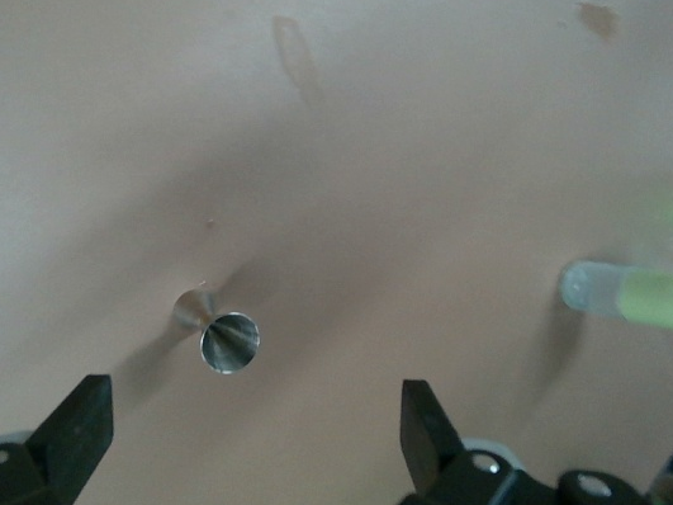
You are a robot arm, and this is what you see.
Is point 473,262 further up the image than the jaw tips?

yes

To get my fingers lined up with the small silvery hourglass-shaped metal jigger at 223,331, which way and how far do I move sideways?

left 4.3 centimetres

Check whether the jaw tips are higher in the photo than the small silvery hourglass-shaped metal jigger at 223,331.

no

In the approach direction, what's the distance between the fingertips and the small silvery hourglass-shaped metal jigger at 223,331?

24.1 centimetres

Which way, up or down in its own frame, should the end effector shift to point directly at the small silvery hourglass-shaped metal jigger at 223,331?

down

